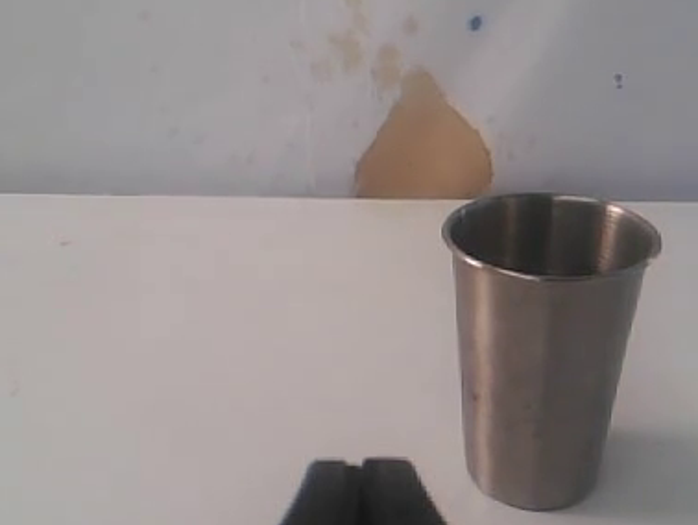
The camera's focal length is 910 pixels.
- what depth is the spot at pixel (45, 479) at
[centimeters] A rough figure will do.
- around 42 centimeters
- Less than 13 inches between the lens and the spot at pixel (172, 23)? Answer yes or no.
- no
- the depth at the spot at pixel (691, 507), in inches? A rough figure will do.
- around 16 inches
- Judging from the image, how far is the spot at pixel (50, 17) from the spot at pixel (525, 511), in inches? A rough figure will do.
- around 20 inches
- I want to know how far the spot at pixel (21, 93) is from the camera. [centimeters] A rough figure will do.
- around 72 centimeters
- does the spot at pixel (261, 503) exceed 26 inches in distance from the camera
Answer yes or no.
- no
